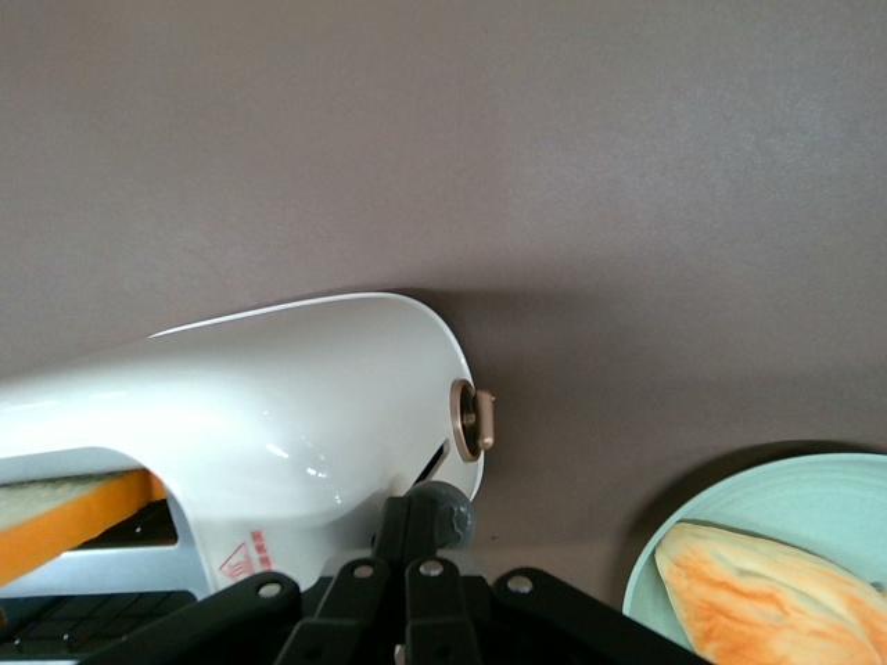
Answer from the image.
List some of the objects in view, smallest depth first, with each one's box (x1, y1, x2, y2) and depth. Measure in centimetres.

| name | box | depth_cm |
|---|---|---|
| white toaster | [0, 292, 492, 598] | 14.9 |
| orange bread slice | [0, 470, 164, 586] | 15.0 |
| orange bread slice | [656, 522, 887, 665] | 24.0 |
| green plate | [622, 453, 887, 648] | 25.8 |

